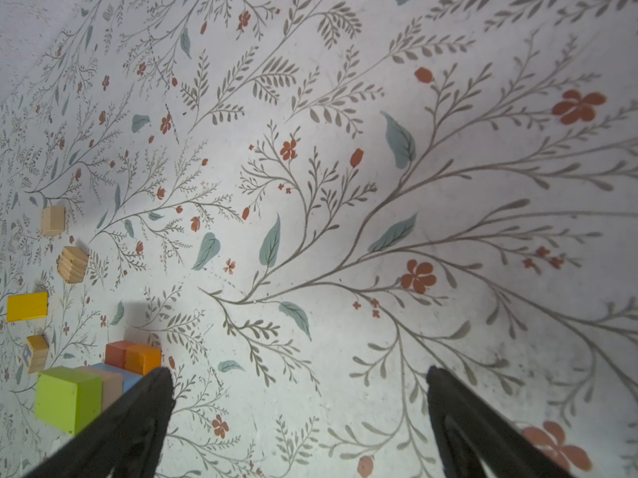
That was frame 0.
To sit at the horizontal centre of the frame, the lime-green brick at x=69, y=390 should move right.
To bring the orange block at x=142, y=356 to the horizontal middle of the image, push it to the right.
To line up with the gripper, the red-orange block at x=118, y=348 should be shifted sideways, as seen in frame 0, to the right.
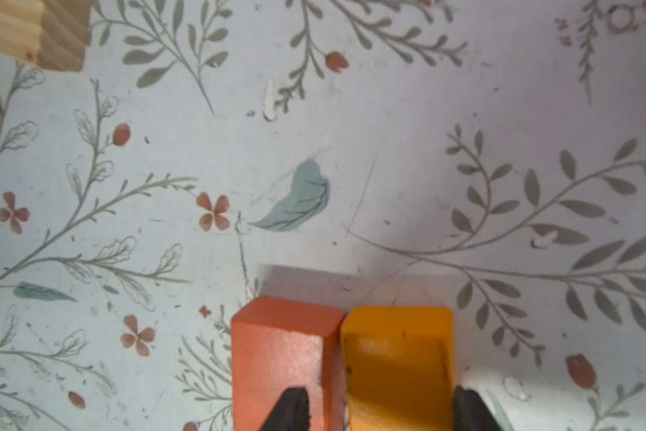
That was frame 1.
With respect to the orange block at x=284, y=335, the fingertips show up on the right side of the frame.
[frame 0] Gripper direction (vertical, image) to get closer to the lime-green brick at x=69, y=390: down.
